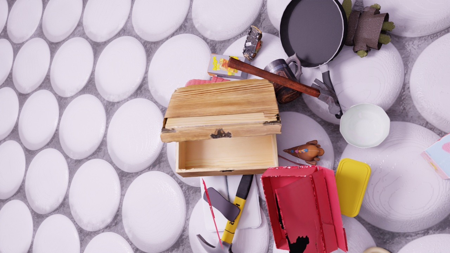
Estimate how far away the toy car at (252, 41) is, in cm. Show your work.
Opposite edges: (257, 27), (248, 60)
Real span parallel to the image plane ≈ 10.7 cm
Apparent span = √((257 − 248)² + (60 − 27)²) = 34 px
Focal length ≈ 320 px
Depth = focal length × real span ÷ apparent span = 320 × 10.7 ÷ 34 = 100.7 cm
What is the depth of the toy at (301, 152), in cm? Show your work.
Opposite edges: (283, 149), (315, 165)
Real span parallel to the image plane ≈ 9.6 cm
Apparent span = √((315 − 283)² + (165 − 149)²) = 36 px
Depth = focal length × real span ÷ apparent span = 320 × 9.6 ÷ 36 = 85.3 cm
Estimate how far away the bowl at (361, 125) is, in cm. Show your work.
Opposite edges: (339, 125), (390, 125)
Real span parallel to the image plane ≈ 13.0 cm
Apparent span = 390 − 339 = 51 px
Depth = focal length × real span ÷ apparent span = 320 × 13.0 ÷ 51 = 81.6 cm
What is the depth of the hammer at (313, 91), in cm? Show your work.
Opposite edges: (229, 58), (341, 109)
Real span parallel to the image plane ≈ 31.7 cm
Apparent span = √((341 − 229)² + (109 − 58)²) = 123 px
Depth = focal length × real span ÷ apparent span = 320 × 31.7 ÷ 123 = 82.5 cm
